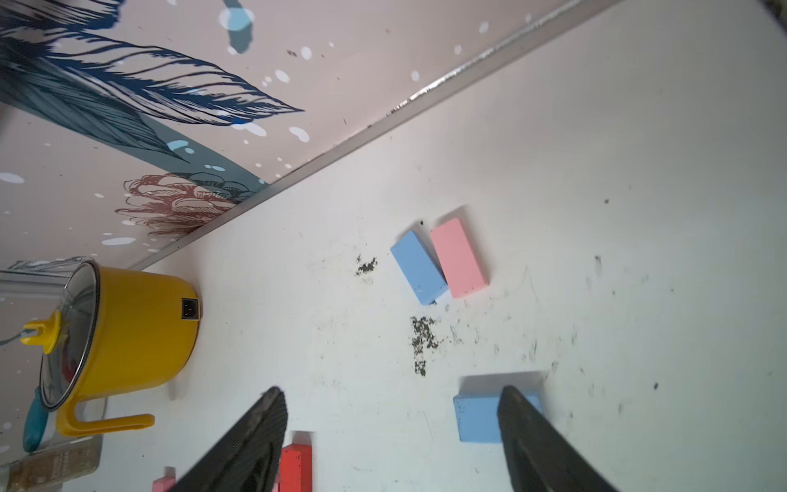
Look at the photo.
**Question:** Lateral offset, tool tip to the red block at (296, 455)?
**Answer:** Left: 0.095 meters.

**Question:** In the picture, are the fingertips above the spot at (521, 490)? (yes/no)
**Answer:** Yes.

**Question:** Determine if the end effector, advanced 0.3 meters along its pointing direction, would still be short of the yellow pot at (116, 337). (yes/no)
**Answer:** No.

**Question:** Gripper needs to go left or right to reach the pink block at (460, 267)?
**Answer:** Right.

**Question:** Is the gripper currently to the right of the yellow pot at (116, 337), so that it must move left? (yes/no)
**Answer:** Yes.

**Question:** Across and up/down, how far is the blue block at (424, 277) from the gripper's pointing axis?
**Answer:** Right: 0.028 meters, down: 0.047 meters.

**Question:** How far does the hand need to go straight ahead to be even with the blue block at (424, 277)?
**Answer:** 0.145 meters.

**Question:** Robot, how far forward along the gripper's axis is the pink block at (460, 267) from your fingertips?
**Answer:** 0.136 meters.

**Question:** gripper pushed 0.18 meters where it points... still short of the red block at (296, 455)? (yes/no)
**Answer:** No.

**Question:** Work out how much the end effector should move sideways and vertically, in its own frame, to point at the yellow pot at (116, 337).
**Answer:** Left: 0.337 meters, down: 0.157 meters.

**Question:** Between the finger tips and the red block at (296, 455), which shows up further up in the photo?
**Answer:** The finger tips.

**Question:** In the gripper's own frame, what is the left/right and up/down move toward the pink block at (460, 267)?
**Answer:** Right: 0.056 meters, down: 0.032 meters.

